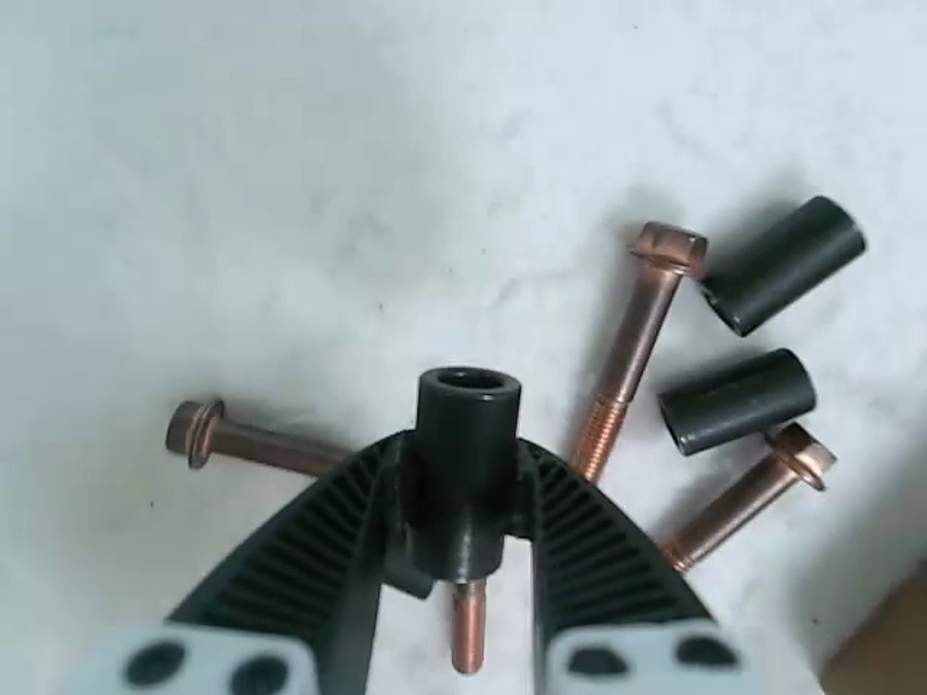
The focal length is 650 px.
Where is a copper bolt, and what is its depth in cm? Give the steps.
Position in the image: (800, 456)
Opposite edges: (682, 529), (823, 446)
Size in the image = sqrt((823 - 682)^2 + (529 - 446)^2) = 164 px
Actual size: about 4.3 cm
Distance from the camera = focal length * actual size / size in the image = 650 * 4.3 / 164 = 17.0 cm
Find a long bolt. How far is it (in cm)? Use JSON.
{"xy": [200, 433], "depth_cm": 17.4}
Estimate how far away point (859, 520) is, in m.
0.189
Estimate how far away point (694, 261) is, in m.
0.157
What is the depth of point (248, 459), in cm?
17.7
